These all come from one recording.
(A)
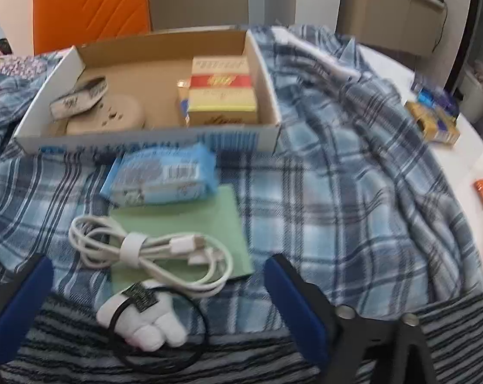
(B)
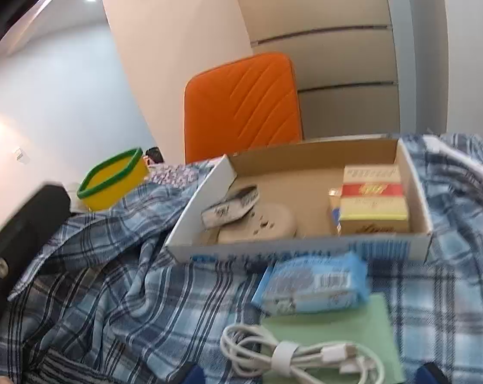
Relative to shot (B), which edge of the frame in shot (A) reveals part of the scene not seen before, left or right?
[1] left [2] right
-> 2
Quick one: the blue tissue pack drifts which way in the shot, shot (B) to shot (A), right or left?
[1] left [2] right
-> 1
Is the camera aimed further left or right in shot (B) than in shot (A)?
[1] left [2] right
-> 1
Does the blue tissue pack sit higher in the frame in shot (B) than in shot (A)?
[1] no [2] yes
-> 1
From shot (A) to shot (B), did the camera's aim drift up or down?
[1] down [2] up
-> 2
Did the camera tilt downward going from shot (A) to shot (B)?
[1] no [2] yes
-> 1
